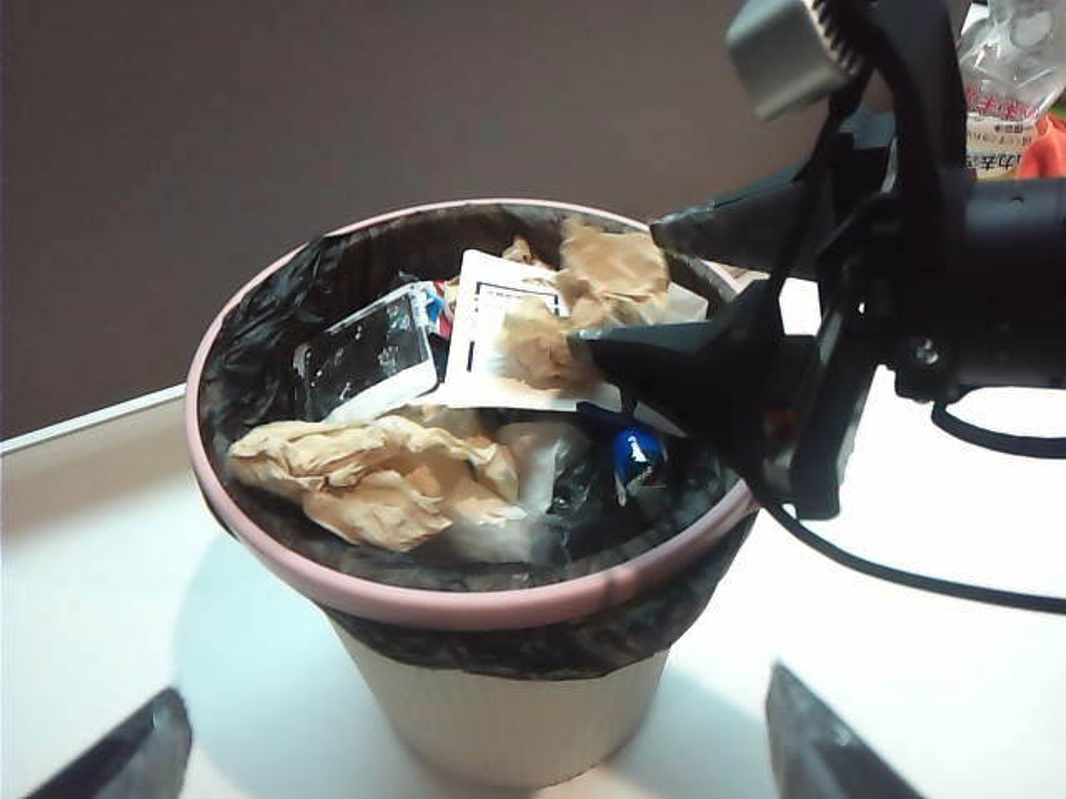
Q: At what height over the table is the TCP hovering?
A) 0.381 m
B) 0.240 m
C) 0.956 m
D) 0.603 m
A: A
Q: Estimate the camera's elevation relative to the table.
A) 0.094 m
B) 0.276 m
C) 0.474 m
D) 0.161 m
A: C
